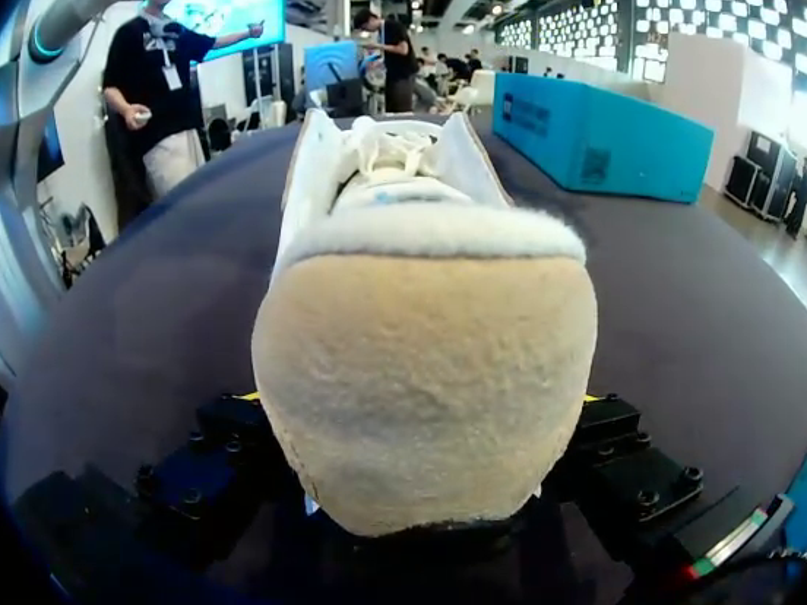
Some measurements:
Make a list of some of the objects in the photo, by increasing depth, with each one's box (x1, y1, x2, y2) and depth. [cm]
1. teal box: [494, 73, 713, 203]; 30.8 cm
2. white chair: [452, 86, 478, 114]; 232.7 cm
3. white chair: [469, 69, 496, 108]; 247.1 cm
4. white chair: [269, 101, 287, 127]; 369.9 cm

